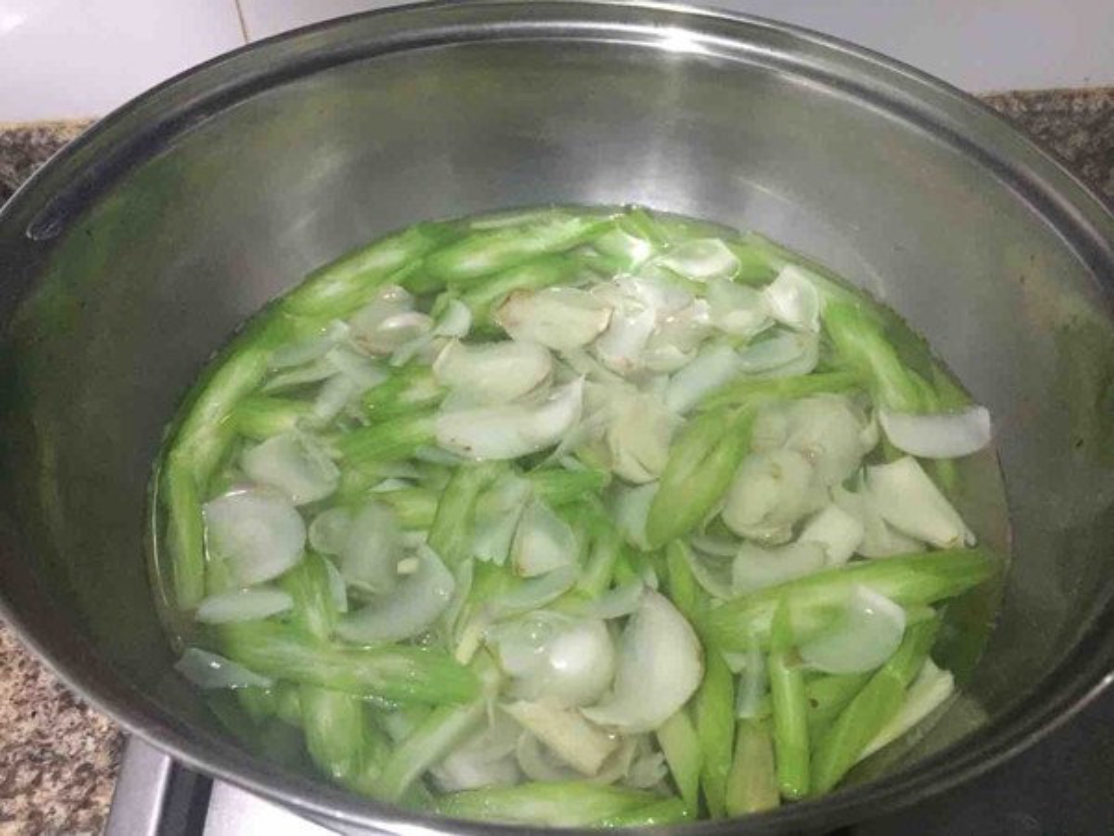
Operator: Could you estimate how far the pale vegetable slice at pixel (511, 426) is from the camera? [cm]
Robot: 50.3 cm.
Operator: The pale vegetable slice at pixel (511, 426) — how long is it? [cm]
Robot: 4.1 cm.
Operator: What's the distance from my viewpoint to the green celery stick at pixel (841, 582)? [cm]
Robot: 46.4 cm.
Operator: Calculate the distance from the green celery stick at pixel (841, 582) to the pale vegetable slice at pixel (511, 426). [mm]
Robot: 104 mm.
